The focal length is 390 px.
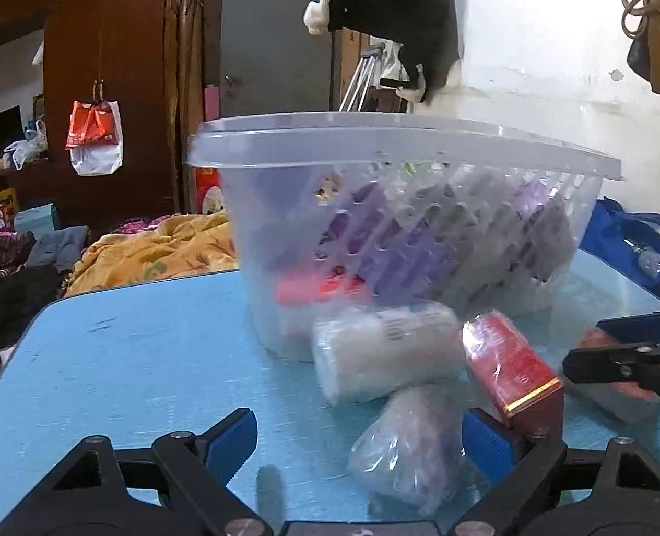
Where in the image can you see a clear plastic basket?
(401,149)

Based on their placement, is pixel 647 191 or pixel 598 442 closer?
pixel 598 442

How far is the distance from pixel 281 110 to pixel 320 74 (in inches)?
14.87

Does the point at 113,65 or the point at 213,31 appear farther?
the point at 213,31

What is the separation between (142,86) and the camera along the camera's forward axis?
6.187 feet

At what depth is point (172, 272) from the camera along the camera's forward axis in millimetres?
874

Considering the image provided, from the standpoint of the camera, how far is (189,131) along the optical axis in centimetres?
232.3

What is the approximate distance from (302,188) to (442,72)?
133.9 centimetres

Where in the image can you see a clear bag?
[406,451]

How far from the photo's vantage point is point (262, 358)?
0.737 ft

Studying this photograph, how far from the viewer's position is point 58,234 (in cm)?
116.2

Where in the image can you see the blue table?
(140, 342)

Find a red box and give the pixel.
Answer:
[513, 368]

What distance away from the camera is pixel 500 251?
22.3cm

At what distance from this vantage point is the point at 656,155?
0.542 meters

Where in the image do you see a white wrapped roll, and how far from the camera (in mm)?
(385, 347), 165 mm

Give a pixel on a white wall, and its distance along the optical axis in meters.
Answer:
(568, 86), 0.738 meters

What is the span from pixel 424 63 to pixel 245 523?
56.47 inches

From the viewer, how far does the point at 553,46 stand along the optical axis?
0.749 meters

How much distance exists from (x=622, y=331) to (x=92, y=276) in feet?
3.618

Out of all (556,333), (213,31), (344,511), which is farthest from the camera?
(213,31)

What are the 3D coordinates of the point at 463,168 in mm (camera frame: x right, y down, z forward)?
(65, -51, 182)

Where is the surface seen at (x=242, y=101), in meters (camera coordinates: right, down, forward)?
(-0.593, -1.125, 2.391)
